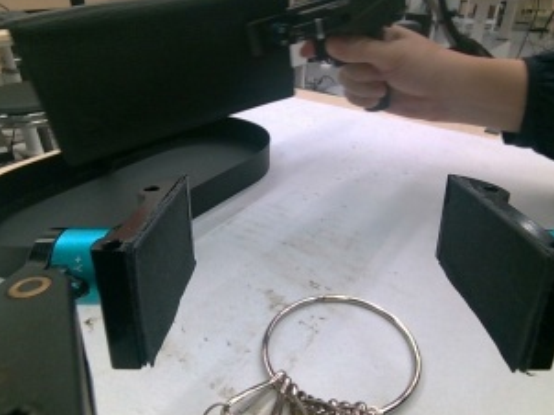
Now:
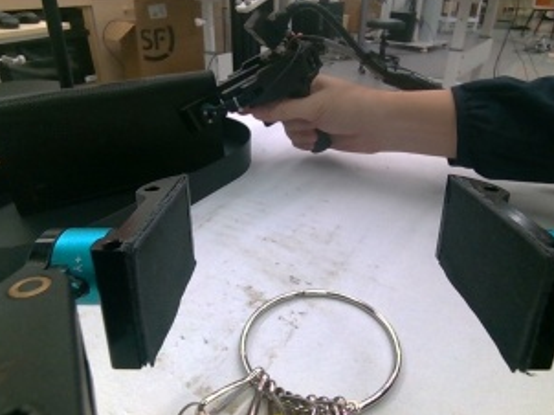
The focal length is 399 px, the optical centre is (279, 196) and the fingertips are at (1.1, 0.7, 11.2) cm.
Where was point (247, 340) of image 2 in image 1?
[269, 343]
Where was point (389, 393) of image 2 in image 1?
[409, 400]
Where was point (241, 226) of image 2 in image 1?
[261, 230]
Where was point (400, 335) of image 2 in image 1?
[420, 341]
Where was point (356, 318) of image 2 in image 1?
[376, 324]
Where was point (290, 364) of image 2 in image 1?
[311, 368]
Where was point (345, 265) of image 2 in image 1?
[364, 271]
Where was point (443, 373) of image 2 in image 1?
[462, 381]
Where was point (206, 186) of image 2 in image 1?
[224, 189]
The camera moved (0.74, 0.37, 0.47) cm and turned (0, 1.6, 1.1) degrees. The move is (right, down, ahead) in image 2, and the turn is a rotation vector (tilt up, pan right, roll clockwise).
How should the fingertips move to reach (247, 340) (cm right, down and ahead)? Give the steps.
Match in image 1: (269, 343)
Lens distortion: small
Corrected for the turn = (269, 343) rotated by (0, -1.6, -1.1) degrees = (261, 343)
Disparity in x = 261 - 247 = 14 px
Pixels from centre = 261 - 279 = -18 px
Depth = (focal length · move right - pixels from centre · move ahead) / disparity = (399 · 0.74 - (-18) · 0.47) / 14 = (295.26 - (-8.46)) / 14 = 303.72 / 14 = 21.7 cm
Right of the camera = (x - centre x) · depth / focal length = (247 - 279) · 21.7 / 399 = -1.7 cm
Down from the camera = (y - centre y) · depth / focal length = (340 - 196) · 21.7 / 399 = 7.8 cm
Offset = (right, down, depth) - fingertips = (-1.7, 7.8, 21.7) - (1.1, 0.7, 11.2) = (-2.8, 7.1, 10.5) cm
Would closing now pinch that exact spot? no
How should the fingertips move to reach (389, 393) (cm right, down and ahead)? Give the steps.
Match in image 1: (409, 400)
Lens distortion: small
Corrected for the turn = (409, 400) rotated by (0, -1.6, -1.1) degrees = (401, 396)
Disparity in x = 401 - 389 = 12 px
Pixels from centre = 401 - 279 = 122 px
Depth = (focal length · move right - pixels from centre · move ahead) / disparity = (399 · 0.74 - 122 · 0.47) / 12 = (295.26 - 57.34) / 12 = 237.92 / 12 = 19.8 cm
Right of the camera = (x - centre x) · depth / focal length = (389 - 279) · 19.8 / 399 = 5.5 cm
Down from the camera = (y - centre y) · depth / focal length = (393 - 196) · 19.8 / 399 = 9.8 cm
Offset = (right, down, depth) - fingertips = (5.5, 9.8, 19.8) - (1.1, 0.7, 11.2) = (4.4, 9.1, 8.6) cm
Would closing now pinch that exact spot? no
